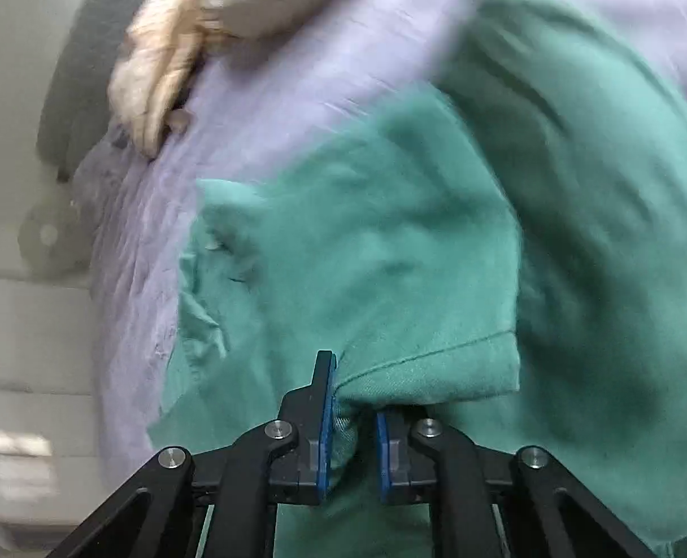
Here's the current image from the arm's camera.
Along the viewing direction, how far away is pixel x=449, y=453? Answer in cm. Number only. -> 6.8
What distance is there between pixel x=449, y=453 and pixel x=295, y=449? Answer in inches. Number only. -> 1.4
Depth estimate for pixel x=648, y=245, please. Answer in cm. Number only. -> 7.7
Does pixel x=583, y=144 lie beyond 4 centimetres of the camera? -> Yep
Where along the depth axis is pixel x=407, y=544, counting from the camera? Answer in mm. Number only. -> 116
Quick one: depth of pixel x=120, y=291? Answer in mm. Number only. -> 581
